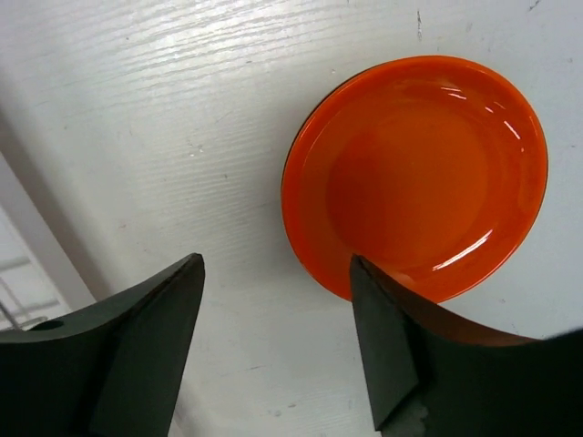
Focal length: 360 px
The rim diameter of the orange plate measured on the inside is 138 mm.
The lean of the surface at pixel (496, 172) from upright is 57 degrees.
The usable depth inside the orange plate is 25 mm.
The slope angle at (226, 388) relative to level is 0 degrees.
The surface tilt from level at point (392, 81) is 50 degrees.
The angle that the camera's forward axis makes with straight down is 22 degrees.
